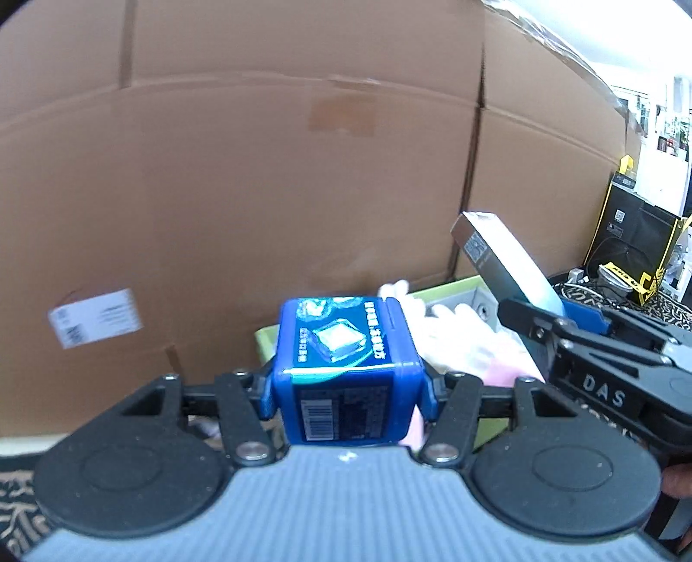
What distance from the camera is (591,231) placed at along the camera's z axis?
2.004ft

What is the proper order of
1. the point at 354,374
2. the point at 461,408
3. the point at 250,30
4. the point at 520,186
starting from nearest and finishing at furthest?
the point at 461,408, the point at 354,374, the point at 250,30, the point at 520,186

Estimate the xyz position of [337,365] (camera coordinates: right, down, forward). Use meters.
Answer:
(-0.003, 0.028, 0.105)

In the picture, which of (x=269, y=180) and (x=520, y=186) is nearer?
(x=269, y=180)

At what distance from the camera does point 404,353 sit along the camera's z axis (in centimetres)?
11.2

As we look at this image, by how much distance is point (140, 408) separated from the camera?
2.90 inches

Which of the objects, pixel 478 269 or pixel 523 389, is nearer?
pixel 523 389

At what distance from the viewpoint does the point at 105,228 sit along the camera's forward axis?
18.4 centimetres

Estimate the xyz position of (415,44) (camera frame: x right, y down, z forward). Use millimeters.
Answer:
(63, -218, 232)

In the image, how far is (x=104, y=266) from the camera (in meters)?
0.20

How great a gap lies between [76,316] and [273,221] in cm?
19.1

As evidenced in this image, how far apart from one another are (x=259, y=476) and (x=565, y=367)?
12.6cm

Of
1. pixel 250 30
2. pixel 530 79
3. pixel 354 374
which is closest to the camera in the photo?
pixel 354 374

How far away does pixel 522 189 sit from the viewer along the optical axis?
0.40 meters

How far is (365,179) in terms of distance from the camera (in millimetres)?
279

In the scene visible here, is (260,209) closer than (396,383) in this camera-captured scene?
No

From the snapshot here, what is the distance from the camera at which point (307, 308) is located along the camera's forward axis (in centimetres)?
12.9

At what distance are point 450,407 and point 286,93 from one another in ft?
0.75

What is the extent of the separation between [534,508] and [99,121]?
272mm

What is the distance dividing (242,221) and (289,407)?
175 mm

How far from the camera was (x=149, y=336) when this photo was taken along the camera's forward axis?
240 millimetres

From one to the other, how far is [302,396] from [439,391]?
0.152ft

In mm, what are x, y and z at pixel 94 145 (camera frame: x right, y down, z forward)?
(-173, -93, 154)
